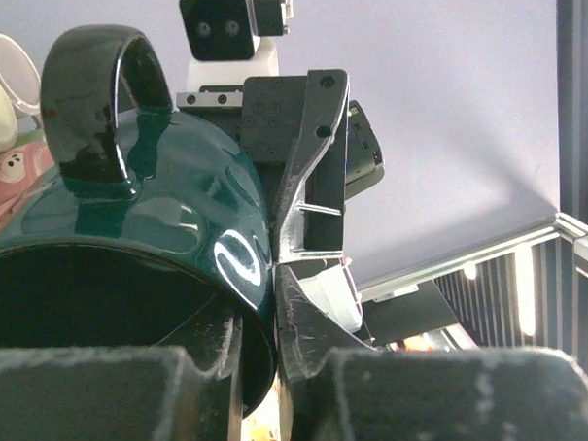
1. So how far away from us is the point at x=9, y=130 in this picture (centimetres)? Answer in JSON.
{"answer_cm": 42}
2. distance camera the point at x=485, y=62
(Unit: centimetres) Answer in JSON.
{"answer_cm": 74}
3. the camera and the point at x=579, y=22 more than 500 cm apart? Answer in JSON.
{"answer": false}
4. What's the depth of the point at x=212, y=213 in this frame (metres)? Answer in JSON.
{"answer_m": 0.11}
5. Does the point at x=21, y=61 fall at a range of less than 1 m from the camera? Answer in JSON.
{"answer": true}
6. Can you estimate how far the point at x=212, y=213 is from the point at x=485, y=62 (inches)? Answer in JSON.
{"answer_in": 30}
